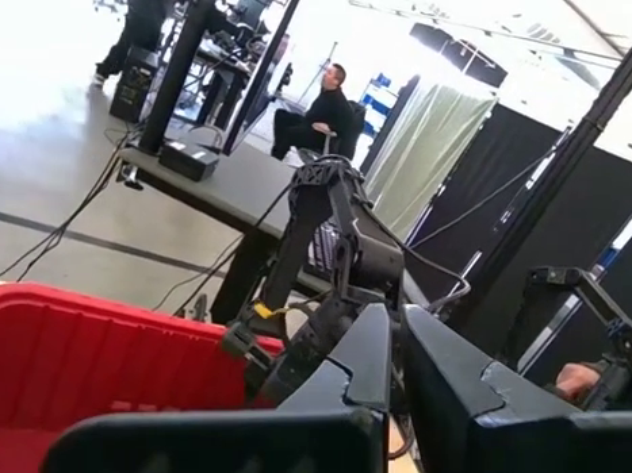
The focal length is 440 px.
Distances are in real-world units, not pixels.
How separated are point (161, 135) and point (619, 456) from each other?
48.71 inches

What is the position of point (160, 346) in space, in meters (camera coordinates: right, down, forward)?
(-0.198, 0.142, 0.578)

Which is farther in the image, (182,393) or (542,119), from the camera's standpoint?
(542,119)

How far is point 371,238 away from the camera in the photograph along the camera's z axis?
503 mm

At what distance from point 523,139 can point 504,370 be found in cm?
369.0

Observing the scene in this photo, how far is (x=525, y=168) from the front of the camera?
10.471 ft

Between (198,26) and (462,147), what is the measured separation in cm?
342.9

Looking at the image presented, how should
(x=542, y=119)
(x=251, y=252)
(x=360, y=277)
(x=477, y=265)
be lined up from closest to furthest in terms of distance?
(x=360, y=277) → (x=477, y=265) → (x=251, y=252) → (x=542, y=119)

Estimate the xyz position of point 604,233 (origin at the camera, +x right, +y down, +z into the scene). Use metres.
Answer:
(1.682, -0.021, 2.402)

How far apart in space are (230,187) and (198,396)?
73.5 centimetres

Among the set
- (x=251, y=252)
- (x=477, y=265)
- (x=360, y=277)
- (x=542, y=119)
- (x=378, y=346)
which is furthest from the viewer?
(x=542, y=119)

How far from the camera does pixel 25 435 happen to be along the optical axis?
0.561m

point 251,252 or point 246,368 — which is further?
point 251,252

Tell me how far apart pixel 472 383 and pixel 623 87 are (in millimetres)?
767

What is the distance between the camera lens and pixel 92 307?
54.2 cm

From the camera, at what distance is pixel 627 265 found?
2217mm

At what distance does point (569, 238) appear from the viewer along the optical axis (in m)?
2.601

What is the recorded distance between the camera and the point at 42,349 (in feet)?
1.766

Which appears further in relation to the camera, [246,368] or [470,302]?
[470,302]

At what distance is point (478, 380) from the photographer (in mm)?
64

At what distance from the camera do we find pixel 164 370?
23.38 inches

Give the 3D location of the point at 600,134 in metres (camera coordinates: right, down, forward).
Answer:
(0.461, -0.166, 0.670)

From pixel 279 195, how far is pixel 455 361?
1.317 m
